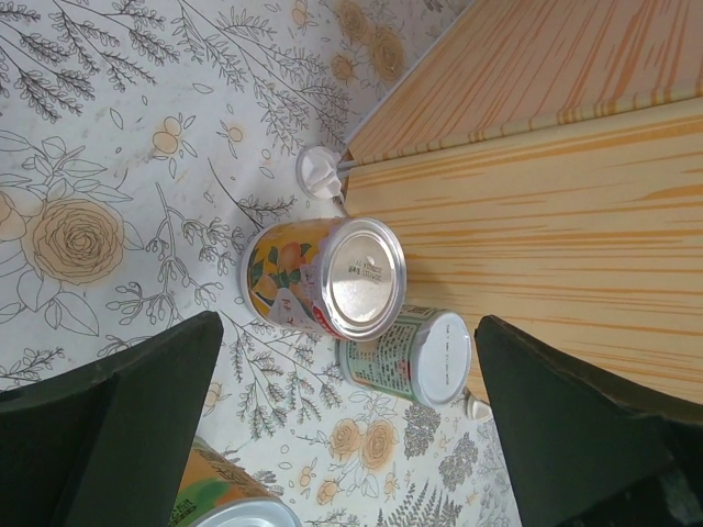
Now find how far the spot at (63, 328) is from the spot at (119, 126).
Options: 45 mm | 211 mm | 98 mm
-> 98 mm
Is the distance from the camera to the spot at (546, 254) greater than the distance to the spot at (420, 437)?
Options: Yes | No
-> No
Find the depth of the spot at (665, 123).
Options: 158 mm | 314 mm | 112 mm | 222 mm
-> 158 mm
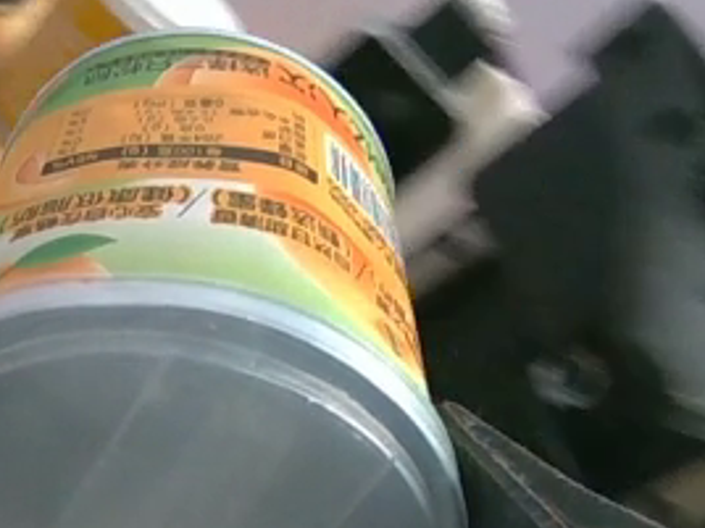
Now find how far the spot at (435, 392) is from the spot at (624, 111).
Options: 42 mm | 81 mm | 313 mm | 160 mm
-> 81 mm
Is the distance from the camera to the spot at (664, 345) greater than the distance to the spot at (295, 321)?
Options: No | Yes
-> Yes
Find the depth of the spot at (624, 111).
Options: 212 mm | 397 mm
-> 212 mm
